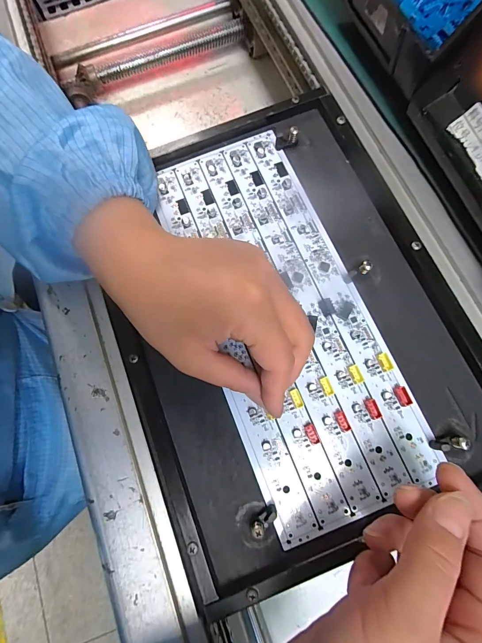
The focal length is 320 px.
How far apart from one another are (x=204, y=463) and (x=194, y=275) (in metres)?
0.128

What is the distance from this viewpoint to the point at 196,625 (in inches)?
7.39

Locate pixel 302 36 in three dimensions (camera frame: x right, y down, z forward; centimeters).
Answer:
(5.8, -26.6, 29.7)

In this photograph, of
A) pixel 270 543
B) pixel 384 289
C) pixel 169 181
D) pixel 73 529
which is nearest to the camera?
pixel 270 543

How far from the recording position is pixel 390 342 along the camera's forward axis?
22.9 centimetres

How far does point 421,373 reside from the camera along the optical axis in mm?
220

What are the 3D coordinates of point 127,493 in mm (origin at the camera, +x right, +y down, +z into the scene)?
(-72, 110, 203)

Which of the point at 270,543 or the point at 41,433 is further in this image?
the point at 41,433

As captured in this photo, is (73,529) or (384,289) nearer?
(384,289)

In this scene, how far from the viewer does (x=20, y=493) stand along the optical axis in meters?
0.326

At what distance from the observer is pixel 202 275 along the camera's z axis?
16.9 centimetres

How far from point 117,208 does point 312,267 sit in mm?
143

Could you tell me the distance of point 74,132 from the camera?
179 mm

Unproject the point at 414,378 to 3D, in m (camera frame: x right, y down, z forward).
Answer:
(0.120, 0.039, 0.221)

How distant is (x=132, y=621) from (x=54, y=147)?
0.270 meters

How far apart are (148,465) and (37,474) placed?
21.3 cm

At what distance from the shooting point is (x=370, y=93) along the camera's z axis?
0.885ft

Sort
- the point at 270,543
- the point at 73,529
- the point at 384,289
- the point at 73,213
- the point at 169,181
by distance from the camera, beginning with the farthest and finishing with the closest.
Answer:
the point at 73,529, the point at 169,181, the point at 384,289, the point at 270,543, the point at 73,213

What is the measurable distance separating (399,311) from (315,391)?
0.086 metres

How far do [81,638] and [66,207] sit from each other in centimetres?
113.1

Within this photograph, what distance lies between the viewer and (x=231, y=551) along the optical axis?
0.660 ft

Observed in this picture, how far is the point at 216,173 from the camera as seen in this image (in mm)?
271

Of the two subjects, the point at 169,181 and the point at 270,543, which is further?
the point at 169,181
